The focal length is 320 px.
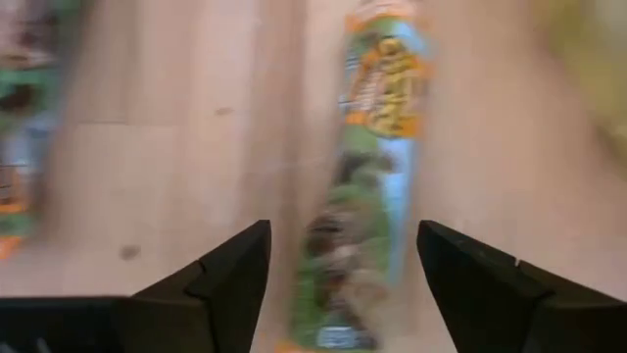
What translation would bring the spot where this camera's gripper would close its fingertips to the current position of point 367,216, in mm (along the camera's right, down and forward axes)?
(9, -5, 7)

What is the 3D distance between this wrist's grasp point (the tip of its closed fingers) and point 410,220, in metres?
0.034

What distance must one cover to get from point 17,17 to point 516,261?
0.170 metres

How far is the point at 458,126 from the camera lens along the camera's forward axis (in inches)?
5.14

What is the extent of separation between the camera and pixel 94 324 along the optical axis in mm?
35

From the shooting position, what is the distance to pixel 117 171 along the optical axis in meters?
0.128

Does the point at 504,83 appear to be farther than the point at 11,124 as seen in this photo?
Yes

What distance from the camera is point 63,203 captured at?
0.128m

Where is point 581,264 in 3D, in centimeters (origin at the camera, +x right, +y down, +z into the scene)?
(10.8, 3.5, 12.8)

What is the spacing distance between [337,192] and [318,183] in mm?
11

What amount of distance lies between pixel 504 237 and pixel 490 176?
0.084 feet

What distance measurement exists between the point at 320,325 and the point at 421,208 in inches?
2.36

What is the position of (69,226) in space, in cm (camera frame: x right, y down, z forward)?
(-10.0, 2.0, 12.7)

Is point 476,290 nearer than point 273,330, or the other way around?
point 476,290

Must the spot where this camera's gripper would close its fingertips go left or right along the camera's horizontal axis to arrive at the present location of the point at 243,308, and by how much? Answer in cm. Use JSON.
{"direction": "left", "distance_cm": 2.8}

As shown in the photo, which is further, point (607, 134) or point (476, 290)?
point (607, 134)

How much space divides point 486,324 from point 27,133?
15.8 centimetres

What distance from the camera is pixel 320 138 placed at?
0.130m

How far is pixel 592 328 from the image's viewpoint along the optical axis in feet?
0.156

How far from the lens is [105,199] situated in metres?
0.128

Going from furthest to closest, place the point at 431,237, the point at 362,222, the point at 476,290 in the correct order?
the point at 362,222 → the point at 431,237 → the point at 476,290

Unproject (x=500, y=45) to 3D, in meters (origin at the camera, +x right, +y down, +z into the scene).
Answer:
(0.078, -0.056, 0.132)

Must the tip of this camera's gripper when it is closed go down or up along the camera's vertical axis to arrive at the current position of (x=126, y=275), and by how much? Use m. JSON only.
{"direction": "down", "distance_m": 0.020}

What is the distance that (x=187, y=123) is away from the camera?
13.0 cm

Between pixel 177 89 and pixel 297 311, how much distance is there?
3.99 inches

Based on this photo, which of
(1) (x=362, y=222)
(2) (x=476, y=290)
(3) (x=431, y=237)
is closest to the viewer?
(2) (x=476, y=290)

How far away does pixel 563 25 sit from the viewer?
131 millimetres
